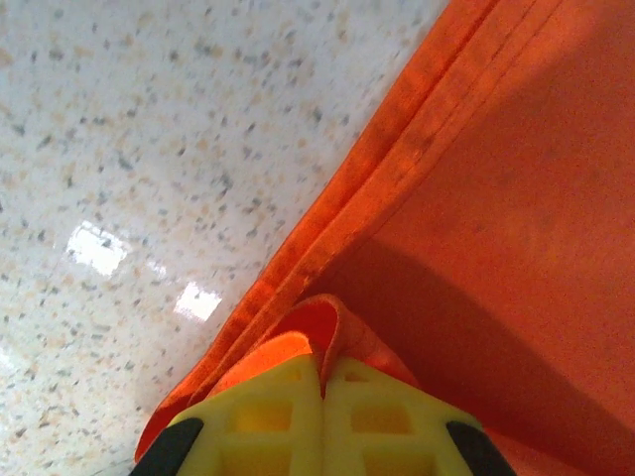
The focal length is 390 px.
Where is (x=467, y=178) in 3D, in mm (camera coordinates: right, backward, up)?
(48, -122, 19)

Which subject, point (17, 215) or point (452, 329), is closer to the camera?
point (17, 215)

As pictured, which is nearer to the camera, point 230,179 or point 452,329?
point 230,179

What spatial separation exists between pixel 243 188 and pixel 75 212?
4.9cm

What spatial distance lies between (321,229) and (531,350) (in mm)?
101

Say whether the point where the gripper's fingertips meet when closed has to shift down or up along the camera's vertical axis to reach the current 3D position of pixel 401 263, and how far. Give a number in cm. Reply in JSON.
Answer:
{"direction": "up", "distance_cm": 2.6}

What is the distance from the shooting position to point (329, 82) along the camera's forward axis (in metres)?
0.11

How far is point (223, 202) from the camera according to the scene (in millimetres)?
116

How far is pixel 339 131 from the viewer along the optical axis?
0.11 m

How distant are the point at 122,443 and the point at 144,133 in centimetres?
11.7

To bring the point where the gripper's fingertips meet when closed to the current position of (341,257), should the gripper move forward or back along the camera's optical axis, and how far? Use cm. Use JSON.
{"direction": "forward", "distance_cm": 3.3}

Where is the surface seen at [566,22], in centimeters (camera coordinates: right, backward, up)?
(7.1, -10.9, 6.1)

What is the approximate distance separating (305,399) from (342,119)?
77 millimetres

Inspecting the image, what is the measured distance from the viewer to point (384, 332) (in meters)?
0.14

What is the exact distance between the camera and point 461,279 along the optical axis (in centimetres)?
13.6

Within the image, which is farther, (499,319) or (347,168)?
(499,319)

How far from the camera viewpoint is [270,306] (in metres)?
0.13

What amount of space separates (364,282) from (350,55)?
7.0 centimetres

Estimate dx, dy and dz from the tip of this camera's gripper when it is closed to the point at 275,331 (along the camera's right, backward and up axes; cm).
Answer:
(-1.4, -2.5, 0.5)

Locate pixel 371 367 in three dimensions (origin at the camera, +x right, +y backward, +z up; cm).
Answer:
(1.2, -8.3, -2.8)

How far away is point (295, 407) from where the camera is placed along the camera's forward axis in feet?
0.22

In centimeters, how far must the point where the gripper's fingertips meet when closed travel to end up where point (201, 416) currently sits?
3.6

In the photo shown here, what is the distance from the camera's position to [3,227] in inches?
4.31

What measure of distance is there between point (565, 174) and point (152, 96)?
0.423 ft

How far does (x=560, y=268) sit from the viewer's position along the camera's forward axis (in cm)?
14.0
